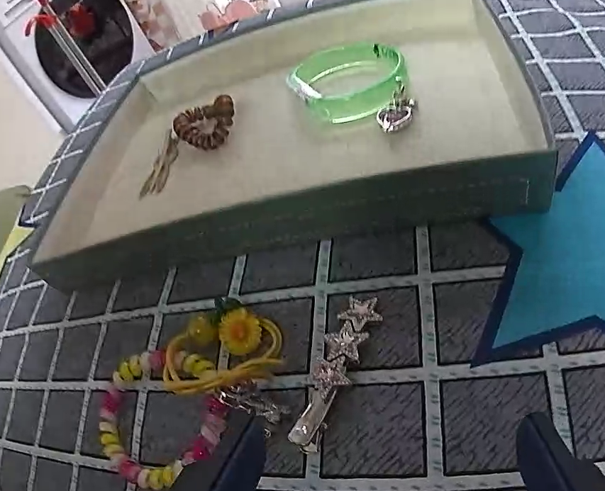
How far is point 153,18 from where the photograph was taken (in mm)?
1654

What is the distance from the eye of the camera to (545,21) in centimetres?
25.6

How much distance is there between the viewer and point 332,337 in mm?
157

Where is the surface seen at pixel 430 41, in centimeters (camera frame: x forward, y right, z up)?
(27.4, 8.2, 14.7)

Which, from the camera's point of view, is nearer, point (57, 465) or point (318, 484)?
point (318, 484)

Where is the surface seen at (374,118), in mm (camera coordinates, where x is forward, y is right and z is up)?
(233, 38, 71)

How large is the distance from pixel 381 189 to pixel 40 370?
226 mm

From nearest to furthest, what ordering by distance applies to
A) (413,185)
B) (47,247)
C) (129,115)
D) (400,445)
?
(400,445), (413,185), (47,247), (129,115)

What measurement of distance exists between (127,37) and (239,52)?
1.599 m

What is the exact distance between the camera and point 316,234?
192 mm

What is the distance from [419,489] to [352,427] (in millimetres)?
32

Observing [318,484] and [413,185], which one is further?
[413,185]

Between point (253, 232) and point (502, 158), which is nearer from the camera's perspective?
point (502, 158)

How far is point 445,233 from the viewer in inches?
6.87

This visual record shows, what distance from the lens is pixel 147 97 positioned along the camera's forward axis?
0.366 meters

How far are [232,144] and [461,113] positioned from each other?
13.8 cm

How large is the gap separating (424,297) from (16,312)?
293 mm

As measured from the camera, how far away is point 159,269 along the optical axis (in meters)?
0.225

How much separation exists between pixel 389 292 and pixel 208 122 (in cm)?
18.0

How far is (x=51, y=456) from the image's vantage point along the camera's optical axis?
18.6cm

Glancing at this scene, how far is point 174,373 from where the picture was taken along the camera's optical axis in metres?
0.168

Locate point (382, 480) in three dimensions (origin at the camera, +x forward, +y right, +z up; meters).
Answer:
(0.125, 0.024, -0.076)

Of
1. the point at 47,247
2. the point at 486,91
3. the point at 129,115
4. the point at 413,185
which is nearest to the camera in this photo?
the point at 413,185
